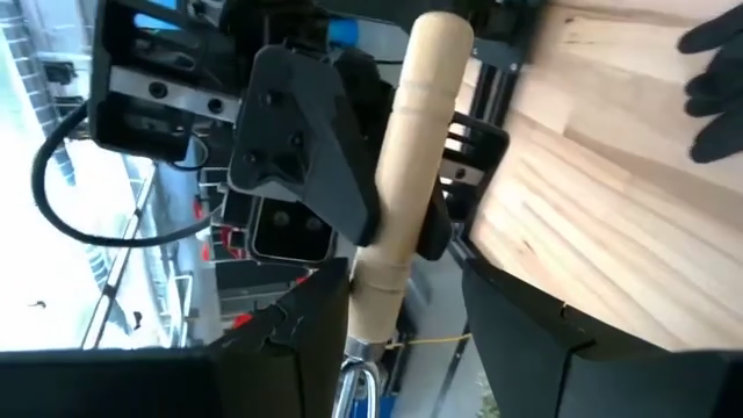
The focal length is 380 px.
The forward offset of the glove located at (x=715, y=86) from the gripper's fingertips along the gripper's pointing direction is 21 cm.
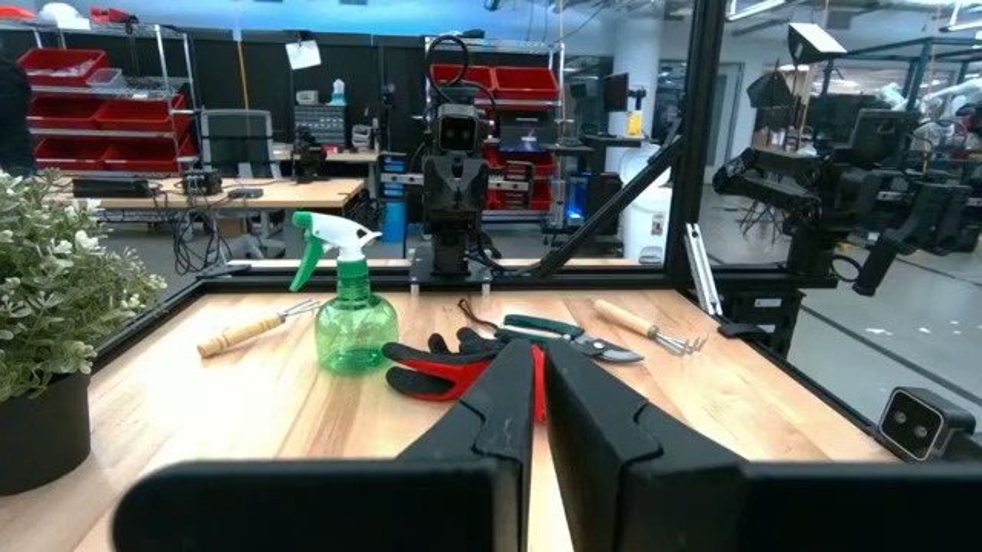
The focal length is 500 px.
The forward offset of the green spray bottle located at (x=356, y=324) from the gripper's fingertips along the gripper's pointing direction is 36 cm.
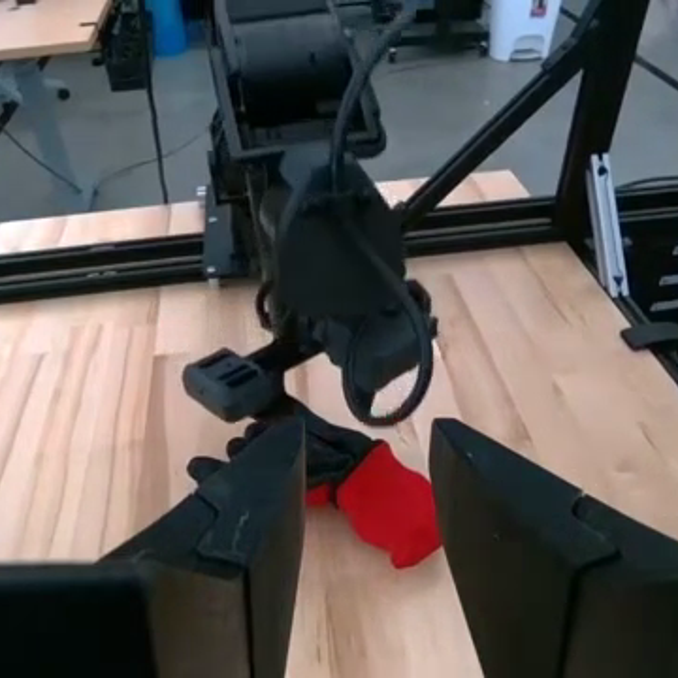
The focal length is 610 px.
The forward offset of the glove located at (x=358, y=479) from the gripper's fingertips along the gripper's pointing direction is 27 cm.
